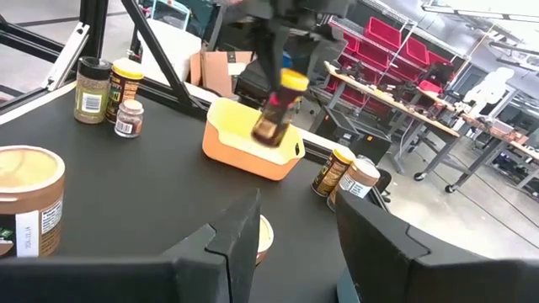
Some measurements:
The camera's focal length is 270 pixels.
the wider tan-topped jar at (32, 167) fingertip range - 24 centimeters
